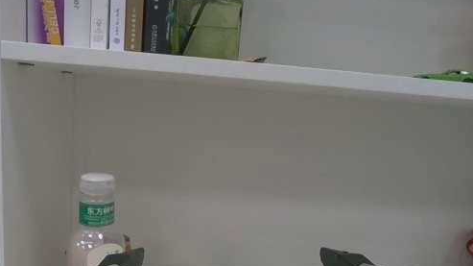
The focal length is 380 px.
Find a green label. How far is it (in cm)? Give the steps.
Pixel: (95, 215)
Edge pixels: (80, 214), (114, 214)
Span in pixels = 114 − 80 = 34 px
Physical span ≈ 3.9 cm
Depth = focal length × physical span ÷ span in pixels = 380 × 3.9 ÷ 34 = 43.6 cm
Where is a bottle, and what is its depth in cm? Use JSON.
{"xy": [215, 36], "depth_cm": 50.3}
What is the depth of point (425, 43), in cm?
63.8
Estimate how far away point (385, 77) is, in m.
0.418
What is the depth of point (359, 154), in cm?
66.6
